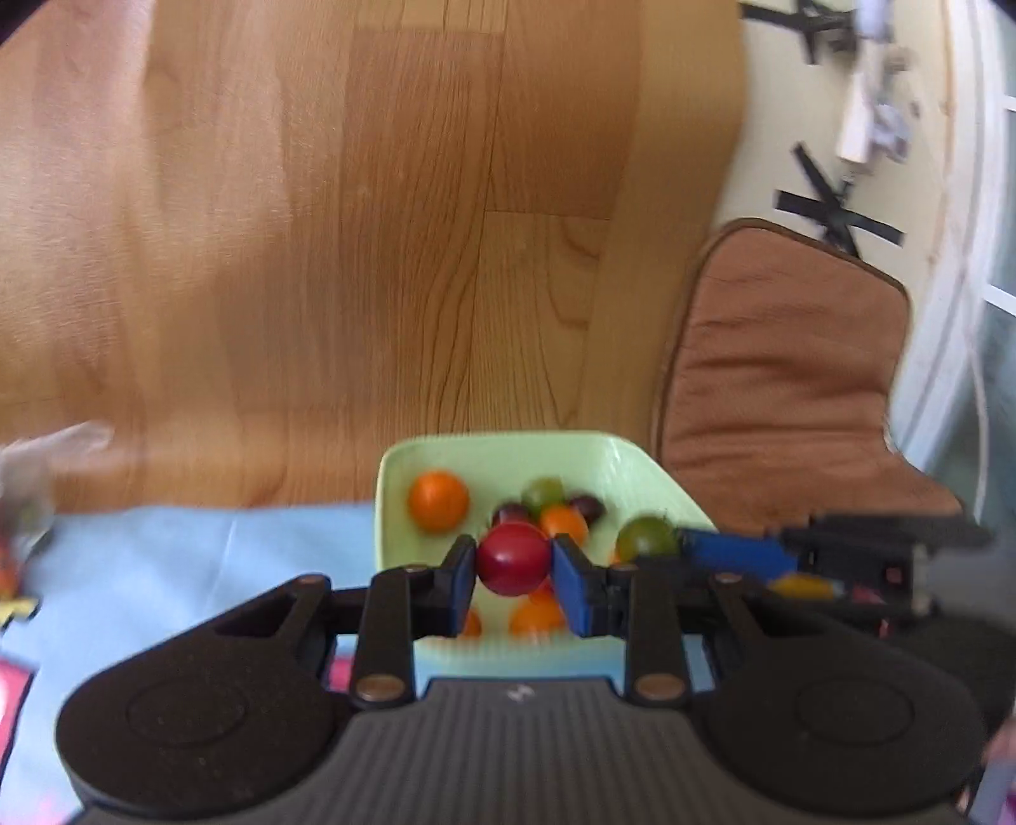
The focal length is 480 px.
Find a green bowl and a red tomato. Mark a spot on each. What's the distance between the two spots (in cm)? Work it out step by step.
Green bowl: at (495, 465), depth ≈ 31.5 cm
Red tomato: at (513, 554), depth ≈ 14.7 cm
Gap across the image ≈ 2.3 cm
Depth gap = 31.5 − 14.7 = 16.8 cm
Distance = √(gap across the image² + depth gap²) = √(2.3² + 16.8²) = 17.0 cm
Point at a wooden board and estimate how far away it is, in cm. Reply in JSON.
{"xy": [298, 236], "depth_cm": 25.2}
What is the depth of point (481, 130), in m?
0.24
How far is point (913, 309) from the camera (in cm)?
44.0
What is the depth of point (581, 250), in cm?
30.9
